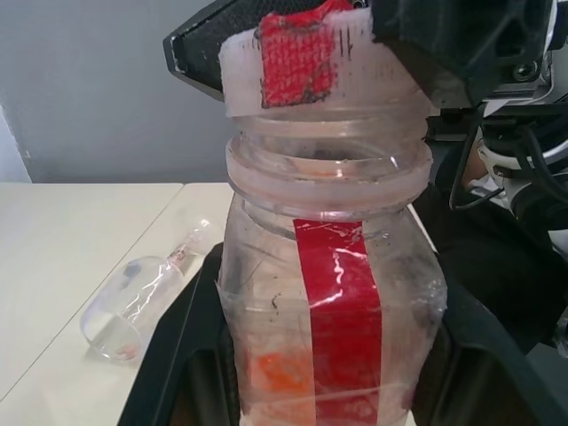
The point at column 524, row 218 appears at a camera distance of 11 inches.
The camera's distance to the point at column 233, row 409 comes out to 3 inches.
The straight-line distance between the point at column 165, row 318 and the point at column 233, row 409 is 1 inch.
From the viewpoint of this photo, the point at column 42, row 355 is 12 inches away.
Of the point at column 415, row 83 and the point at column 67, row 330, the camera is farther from the point at column 67, row 330.
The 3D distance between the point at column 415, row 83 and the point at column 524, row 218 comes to 11 inches.
